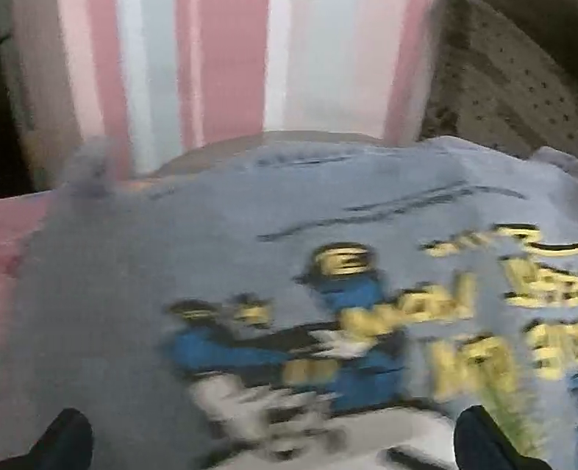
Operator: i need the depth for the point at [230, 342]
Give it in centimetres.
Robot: 16.3 cm.
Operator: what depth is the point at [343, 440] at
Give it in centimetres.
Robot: 13.1 cm.
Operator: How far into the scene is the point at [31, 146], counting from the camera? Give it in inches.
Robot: 16.3 in.
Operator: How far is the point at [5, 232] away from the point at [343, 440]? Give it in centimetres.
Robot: 26.9 cm.
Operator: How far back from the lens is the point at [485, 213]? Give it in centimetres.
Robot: 22.9 cm.
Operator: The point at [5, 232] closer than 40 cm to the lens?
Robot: Yes.
